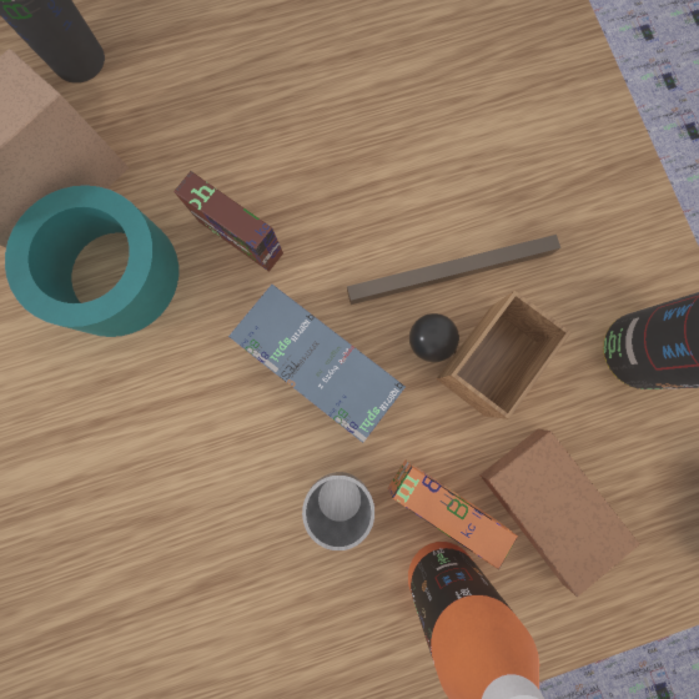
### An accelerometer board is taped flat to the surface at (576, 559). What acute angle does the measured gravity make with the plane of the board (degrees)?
90

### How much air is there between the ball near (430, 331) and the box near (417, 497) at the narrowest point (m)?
0.081

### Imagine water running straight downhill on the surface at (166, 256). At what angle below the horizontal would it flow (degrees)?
90

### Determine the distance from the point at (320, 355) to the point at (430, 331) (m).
0.086

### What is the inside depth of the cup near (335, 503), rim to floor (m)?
0.039

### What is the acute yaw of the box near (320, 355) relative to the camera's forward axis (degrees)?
54

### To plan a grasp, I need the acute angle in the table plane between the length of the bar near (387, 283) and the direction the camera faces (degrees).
74

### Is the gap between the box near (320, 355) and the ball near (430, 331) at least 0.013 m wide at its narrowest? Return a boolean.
True

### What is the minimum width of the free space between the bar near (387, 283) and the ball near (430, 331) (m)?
0.028

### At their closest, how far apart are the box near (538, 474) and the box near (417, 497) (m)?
0.010

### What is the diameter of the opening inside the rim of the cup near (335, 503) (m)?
0.046

